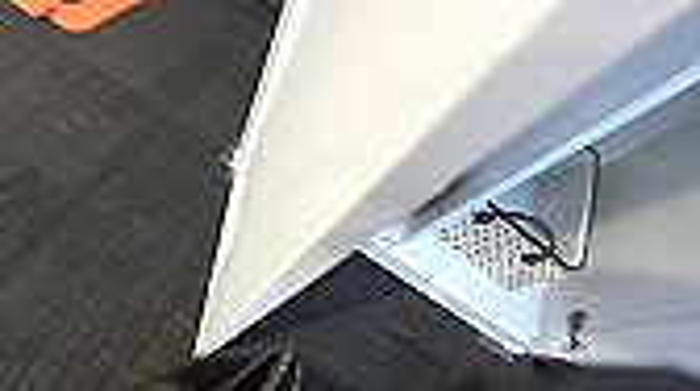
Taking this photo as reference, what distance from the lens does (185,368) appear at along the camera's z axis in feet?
2.08

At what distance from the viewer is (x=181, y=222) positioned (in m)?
0.73

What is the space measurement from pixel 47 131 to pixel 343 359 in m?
0.71

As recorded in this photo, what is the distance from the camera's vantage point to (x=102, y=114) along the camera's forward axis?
0.75 meters

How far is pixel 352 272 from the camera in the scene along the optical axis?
0.83 m

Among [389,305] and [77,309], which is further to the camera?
[389,305]

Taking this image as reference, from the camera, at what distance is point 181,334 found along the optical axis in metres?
0.65

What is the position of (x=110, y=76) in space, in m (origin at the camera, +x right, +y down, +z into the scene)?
(-0.496, -0.274, 0.787)

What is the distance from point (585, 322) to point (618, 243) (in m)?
0.18

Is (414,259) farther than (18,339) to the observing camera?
Yes

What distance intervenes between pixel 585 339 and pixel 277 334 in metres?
0.60

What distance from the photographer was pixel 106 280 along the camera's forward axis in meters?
0.63

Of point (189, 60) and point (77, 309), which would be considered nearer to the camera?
point (77, 309)

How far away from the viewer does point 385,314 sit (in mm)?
820

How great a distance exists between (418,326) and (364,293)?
0.15 m

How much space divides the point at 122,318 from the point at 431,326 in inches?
24.38

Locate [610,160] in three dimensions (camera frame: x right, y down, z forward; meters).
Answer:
(0.669, -0.116, 0.936)

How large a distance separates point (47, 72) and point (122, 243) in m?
0.39

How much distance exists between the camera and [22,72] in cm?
71.3

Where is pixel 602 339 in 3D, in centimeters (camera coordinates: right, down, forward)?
(48.4, 25.1, 69.9)

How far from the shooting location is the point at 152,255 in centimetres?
68.2
